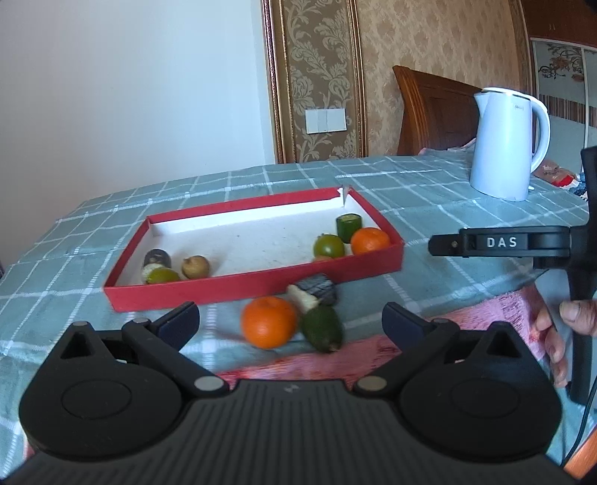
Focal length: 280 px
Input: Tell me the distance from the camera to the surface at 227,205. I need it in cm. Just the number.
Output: 41.2
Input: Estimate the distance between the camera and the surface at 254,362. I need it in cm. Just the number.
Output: 19.4
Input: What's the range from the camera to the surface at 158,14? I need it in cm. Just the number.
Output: 63.7
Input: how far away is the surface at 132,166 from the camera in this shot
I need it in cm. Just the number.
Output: 81.5
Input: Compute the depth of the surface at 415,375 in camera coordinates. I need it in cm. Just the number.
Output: 6.5
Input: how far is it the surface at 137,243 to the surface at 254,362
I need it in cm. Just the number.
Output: 24.5
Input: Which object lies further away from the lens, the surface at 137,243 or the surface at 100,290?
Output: surface at 137,243
